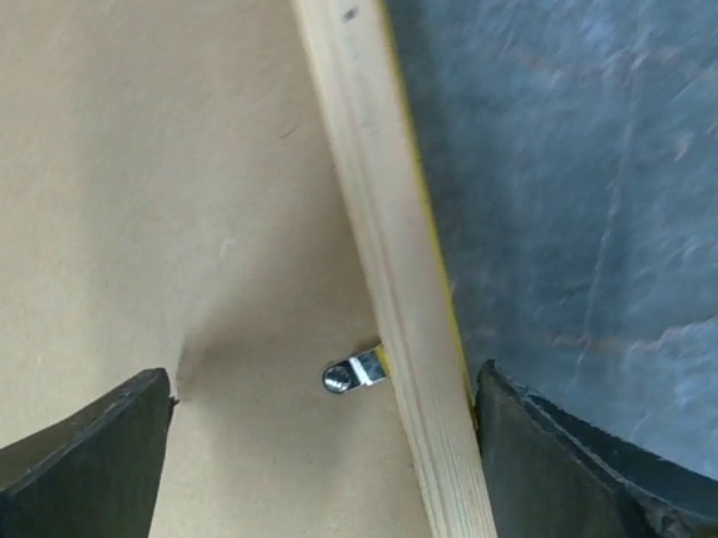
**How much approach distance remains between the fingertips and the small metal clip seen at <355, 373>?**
0.006 metres.

